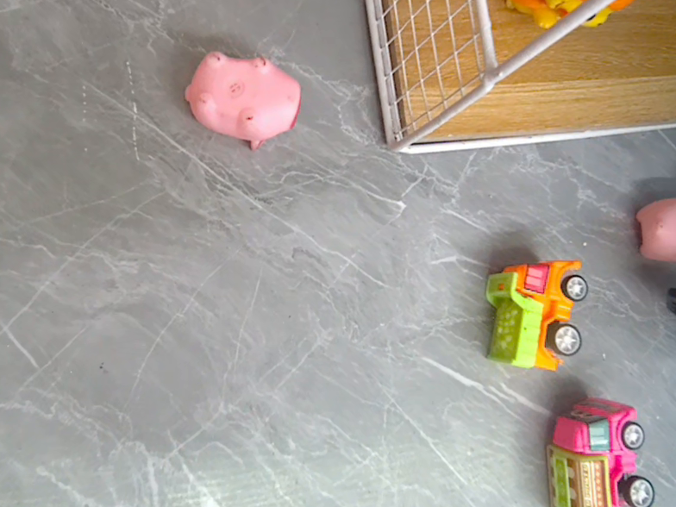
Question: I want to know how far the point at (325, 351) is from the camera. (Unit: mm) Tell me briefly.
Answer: 256 millimetres from the camera.

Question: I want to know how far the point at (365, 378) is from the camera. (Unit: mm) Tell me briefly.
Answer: 261 millimetres from the camera.

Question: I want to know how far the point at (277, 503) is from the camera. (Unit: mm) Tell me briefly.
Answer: 244 millimetres from the camera.

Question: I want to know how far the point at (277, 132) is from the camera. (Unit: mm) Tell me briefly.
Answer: 233 millimetres from the camera.

